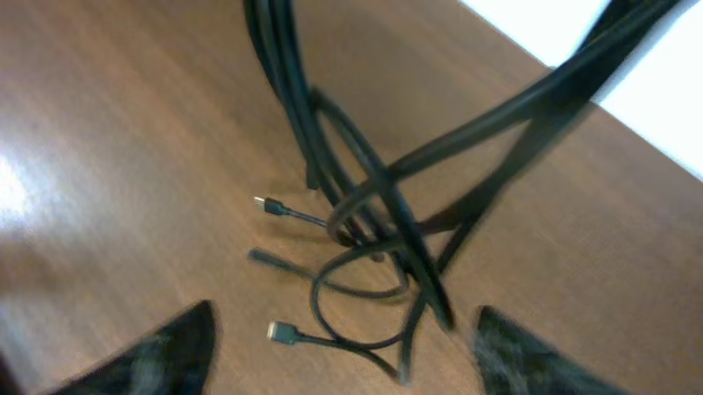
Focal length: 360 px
**How far the fingers are from the small plug @ (283, 334)?**
Approx. 0.285 m.

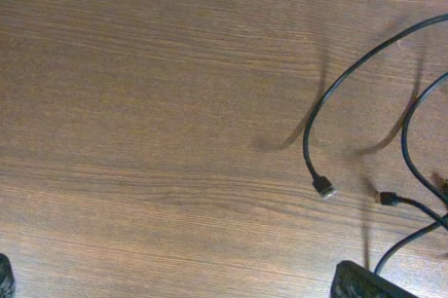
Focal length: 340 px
**How far the fingers are from the small plug @ (321, 183)?**
Approx. 0.330 m.

